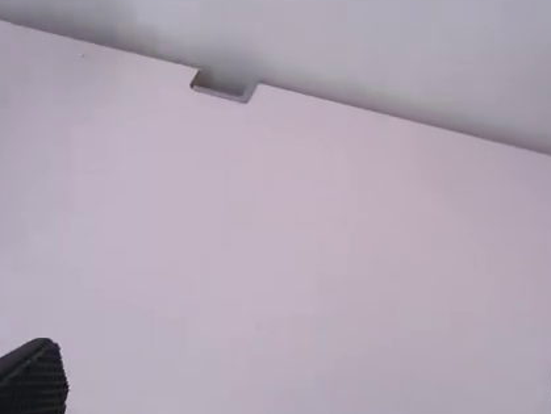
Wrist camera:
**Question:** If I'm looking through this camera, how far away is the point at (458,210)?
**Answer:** 17.6 in

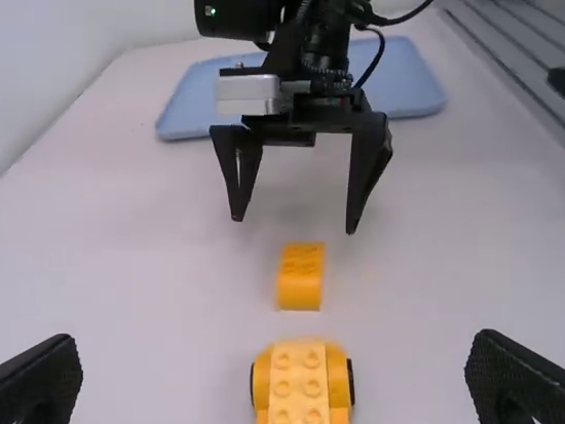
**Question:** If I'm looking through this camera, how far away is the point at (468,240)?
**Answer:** 13.2 in

